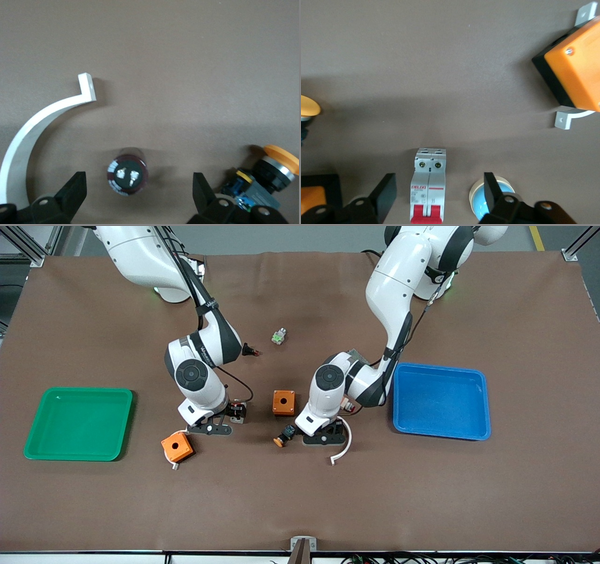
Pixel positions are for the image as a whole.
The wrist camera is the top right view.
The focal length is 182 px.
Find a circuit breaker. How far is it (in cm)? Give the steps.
Location: (428, 185)
Edges: (410, 185), (444, 186)
Size in the image = √((444 − 410)² + (186 − 185)²) = 34 px
True size ≈ 3.5 cm
Depth = focal length × true size ÷ size in the image = 182 × 3.5 ÷ 34 = 18.7 cm
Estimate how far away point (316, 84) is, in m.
0.23
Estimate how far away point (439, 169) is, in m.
0.20
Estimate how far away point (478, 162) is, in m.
0.25
